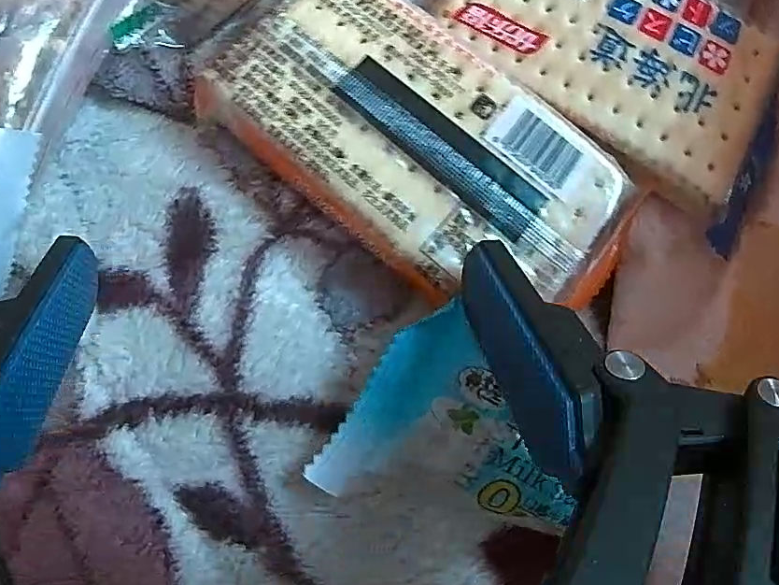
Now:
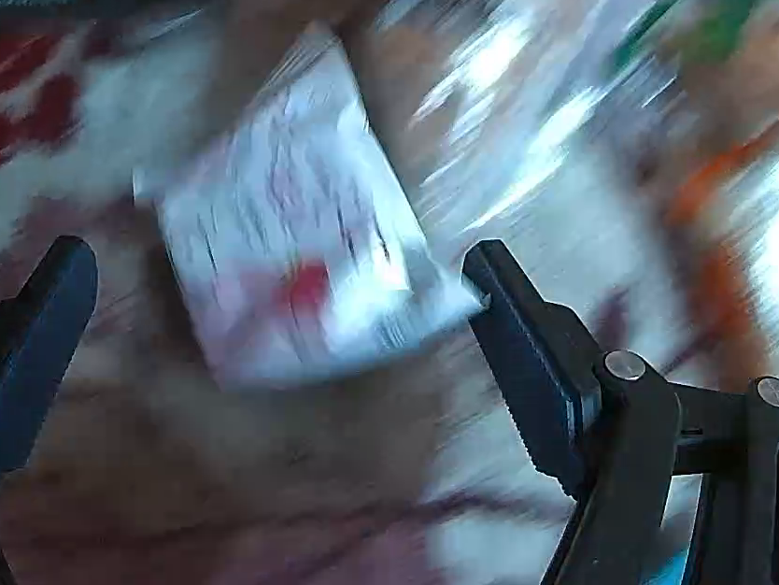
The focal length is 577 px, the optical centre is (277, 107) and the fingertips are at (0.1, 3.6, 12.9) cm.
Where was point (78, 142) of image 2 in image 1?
out of view
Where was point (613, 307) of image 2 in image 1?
[188, 206]
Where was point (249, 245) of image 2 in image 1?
out of view
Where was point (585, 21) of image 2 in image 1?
[92, 7]
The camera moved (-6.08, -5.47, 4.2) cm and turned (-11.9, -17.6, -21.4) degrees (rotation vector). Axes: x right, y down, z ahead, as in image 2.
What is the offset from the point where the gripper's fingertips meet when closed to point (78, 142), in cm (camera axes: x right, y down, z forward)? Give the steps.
Match in image 1: out of view, so can't triangulate
Estimated depth ≈ 17.7 cm
Right of the camera ≈ -6.4 cm
Down from the camera ≈ 1.1 cm
Offset = (right, down, depth) - fingertips = (-6.4, 1.1, 17.7) - (0.1, 3.6, 12.9) = (-6.5, -2.5, 4.8) cm
Would closing now pinch that exact spot? no
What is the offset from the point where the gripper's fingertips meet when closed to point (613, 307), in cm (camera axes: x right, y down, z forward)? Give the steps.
Match in image 1: (188, 206)
Lens distortion: too large to triangulate
Estimated depth ≈ 11.8 cm
Right of the camera ≈ 8.2 cm
Down from the camera ≈ 4.9 cm
Offset = (right, down, depth) - fingertips = (8.2, 4.9, 11.8) - (0.1, 3.6, 12.9) = (8.1, 1.3, -1.1) cm
Would closing now pinch that exact spot? no
